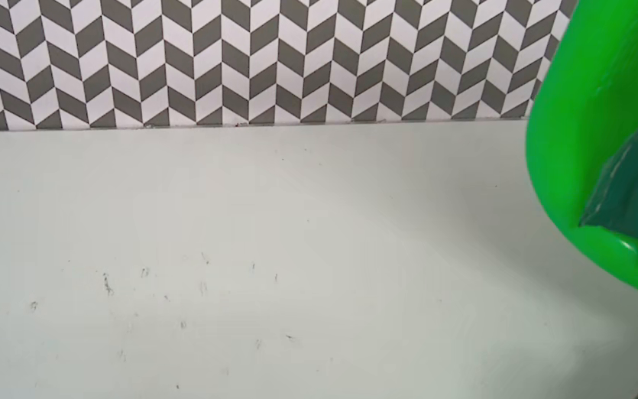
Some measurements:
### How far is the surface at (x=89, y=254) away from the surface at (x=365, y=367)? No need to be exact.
The surface at (x=89, y=254) and the surface at (x=365, y=367) are 18 cm apart.

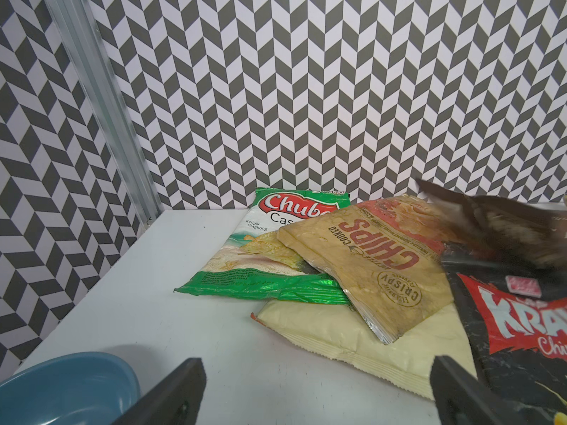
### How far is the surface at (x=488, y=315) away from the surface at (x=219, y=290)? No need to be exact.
The surface at (x=488, y=315) and the surface at (x=219, y=290) are 28 cm apart.

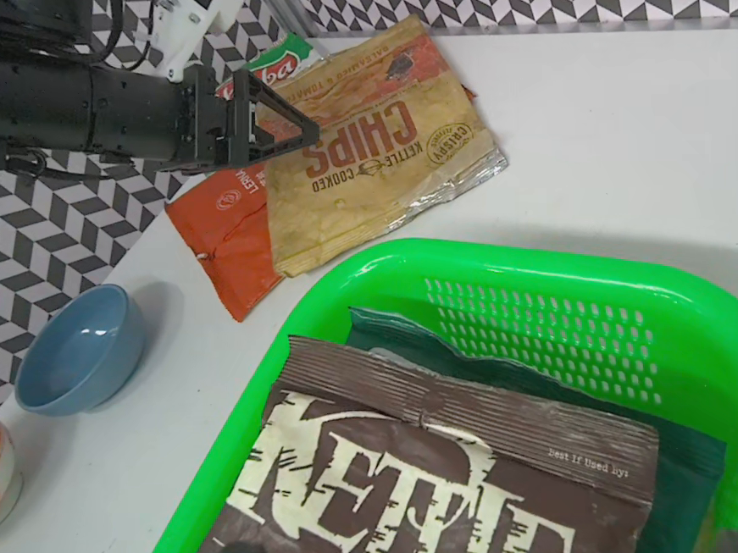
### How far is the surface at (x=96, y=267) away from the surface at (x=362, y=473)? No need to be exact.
The surface at (x=96, y=267) and the surface at (x=362, y=473) are 58 cm apart.

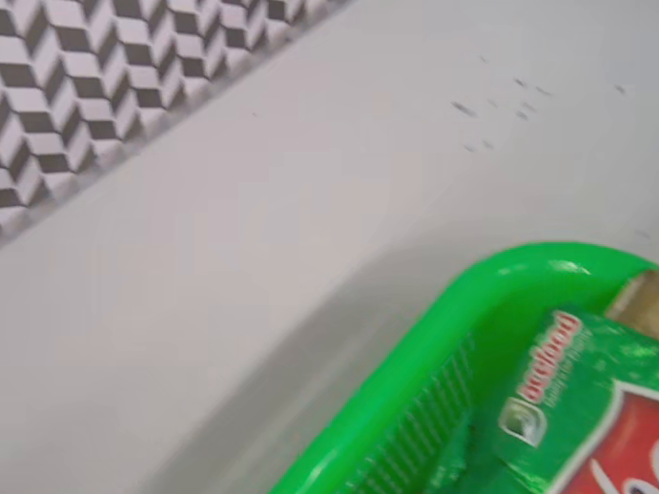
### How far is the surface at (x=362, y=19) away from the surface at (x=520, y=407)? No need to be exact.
The surface at (x=362, y=19) and the surface at (x=520, y=407) are 43 cm apart.

